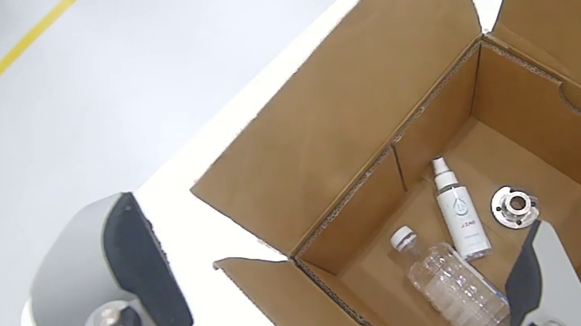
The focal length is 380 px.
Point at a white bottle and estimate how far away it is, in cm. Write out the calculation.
Location: (466, 227)
Edge pixels: (437, 158), (477, 258)
Size in the image = √((477 − 437)² + (258 − 158)²) = 108 px
True size ≈ 13.5 cm
Distance from the camera = focal length × true size ÷ size in the image = 380 × 13.5 ÷ 108 = 47.5 cm
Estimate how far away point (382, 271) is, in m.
0.500
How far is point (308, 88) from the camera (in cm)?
31.0
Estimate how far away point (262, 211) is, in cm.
33.5
